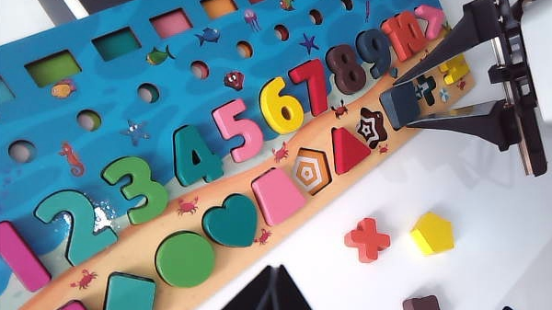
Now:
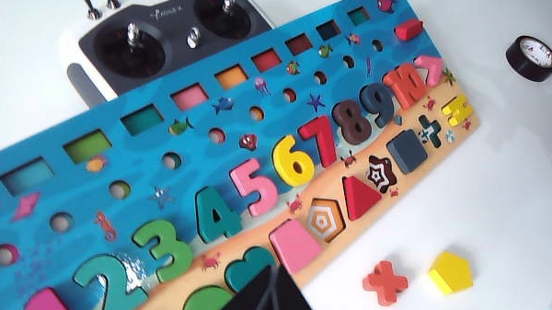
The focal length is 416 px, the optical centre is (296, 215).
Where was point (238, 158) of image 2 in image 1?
[222, 97]
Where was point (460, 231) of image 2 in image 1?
[445, 193]
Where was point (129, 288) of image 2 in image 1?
[97, 228]
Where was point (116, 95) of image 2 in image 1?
[87, 13]
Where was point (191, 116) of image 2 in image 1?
[172, 45]
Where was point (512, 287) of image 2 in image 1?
[491, 252]
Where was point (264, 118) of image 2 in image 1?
[252, 55]
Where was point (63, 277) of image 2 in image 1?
[23, 211]
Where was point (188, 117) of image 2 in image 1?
[168, 45]
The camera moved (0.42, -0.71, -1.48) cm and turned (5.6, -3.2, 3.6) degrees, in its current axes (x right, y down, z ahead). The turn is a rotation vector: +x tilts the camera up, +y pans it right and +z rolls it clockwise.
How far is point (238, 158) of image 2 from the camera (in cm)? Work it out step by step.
Same point in image 1: (222, 97)
Lens distortion: small
Corrected for the turn = (222, 97) rotated by (-5.6, 3.2, -3.6) degrees = (241, 145)
Parallax in y = 145 - 158 = -13 px
Pixels from centre = 145 - 215 = -70 px
Depth = (focal length × move down - pixels from centre × move ahead) / parallax = (416 × (-0.71) - (-70) × (-1.48)) / (-13) = (-295.36 - 103.6) / (-13) = -398.96 / (-13) = 30.7 cm
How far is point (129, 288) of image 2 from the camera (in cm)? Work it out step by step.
Same point in image 1: (97, 228)
Lens distortion: small
Corrected for the turn = (97, 228) rotated by (-5.6, 3.2, -3.6) degrees = (126, 280)
Parallax in y = 280 - 288 = -8 px, too small to triangulate
Estimated depth ≈ 25.3 cm
